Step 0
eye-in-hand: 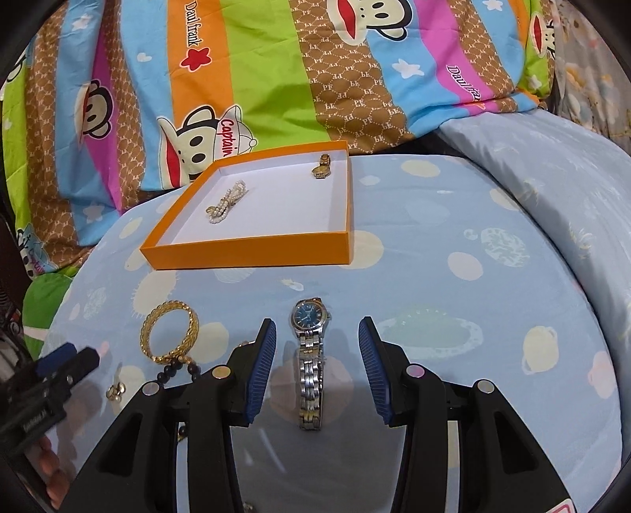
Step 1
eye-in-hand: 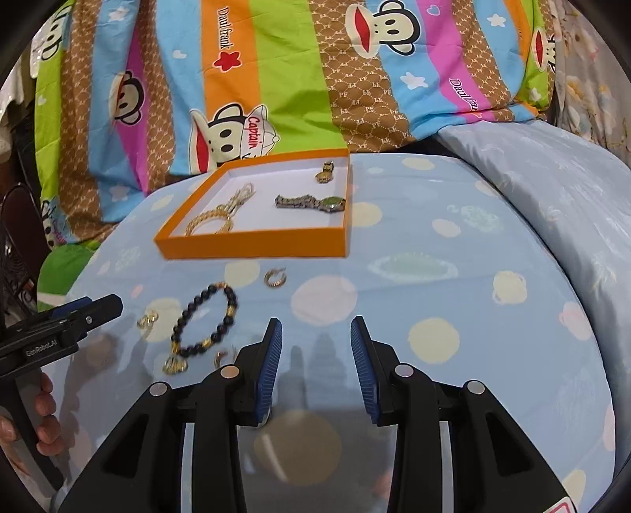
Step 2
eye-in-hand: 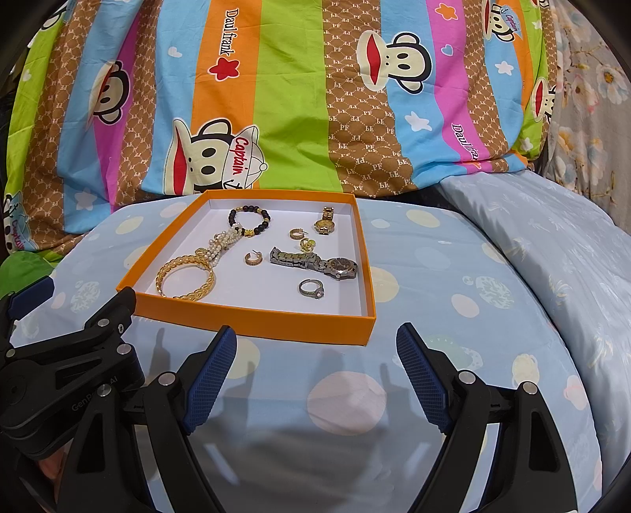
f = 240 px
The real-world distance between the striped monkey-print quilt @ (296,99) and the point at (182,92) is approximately 9.5 inches.
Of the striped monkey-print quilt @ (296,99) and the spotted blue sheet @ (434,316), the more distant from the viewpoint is the striped monkey-print quilt.
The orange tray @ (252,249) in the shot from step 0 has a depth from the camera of 7.3 inches.
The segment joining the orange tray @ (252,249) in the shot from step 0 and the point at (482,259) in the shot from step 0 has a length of 7.3 inches.
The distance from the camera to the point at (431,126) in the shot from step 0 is 12.7 inches.
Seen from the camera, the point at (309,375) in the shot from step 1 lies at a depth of 5.5 inches.
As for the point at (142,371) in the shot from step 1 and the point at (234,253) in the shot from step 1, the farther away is the point at (234,253) in the shot from step 1.
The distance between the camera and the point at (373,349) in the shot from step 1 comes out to 3.6 inches.
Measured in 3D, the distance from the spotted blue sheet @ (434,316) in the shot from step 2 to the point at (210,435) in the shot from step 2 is 7.5 inches.
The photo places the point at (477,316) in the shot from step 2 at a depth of 7.3 inches.
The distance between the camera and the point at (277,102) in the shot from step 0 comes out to 14.8 inches.
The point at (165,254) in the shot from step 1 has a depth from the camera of 9.4 inches.
